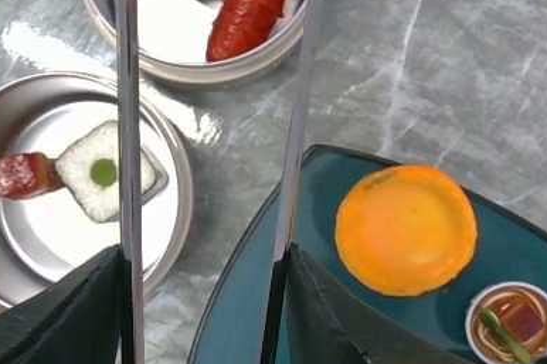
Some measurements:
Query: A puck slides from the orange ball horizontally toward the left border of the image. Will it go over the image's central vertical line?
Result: yes
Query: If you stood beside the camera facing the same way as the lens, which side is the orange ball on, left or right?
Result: right
